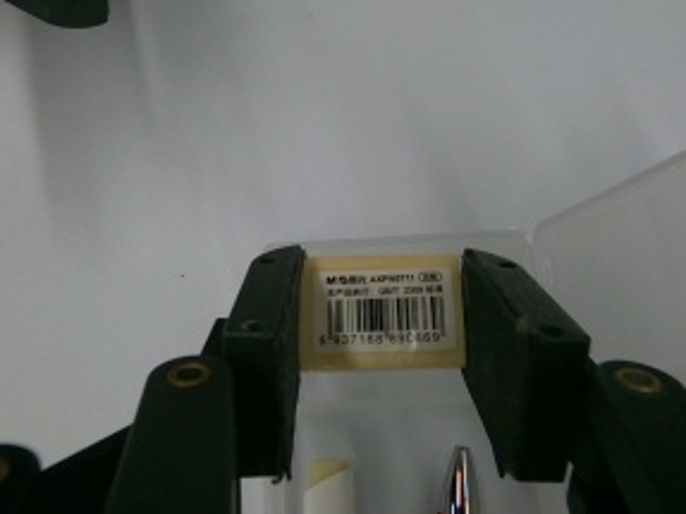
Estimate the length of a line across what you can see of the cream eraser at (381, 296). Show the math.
True size: about 1.9 cm
Endpoints: (381, 257), (381, 369)
Size in pixels = 369 - 257 = 112 px
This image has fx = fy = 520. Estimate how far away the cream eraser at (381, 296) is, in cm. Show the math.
Distance from the camera = focal length * true size / size in pixels = 520 * 1.9 / 112 = 8.8 cm
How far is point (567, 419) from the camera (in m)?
0.066
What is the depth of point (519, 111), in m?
0.175
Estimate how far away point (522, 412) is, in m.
0.065
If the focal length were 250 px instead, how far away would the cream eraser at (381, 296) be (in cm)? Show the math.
Distance from the camera = focal length * true size / size in pixels = 250 * 1.9 / 112 = 4.2 cm
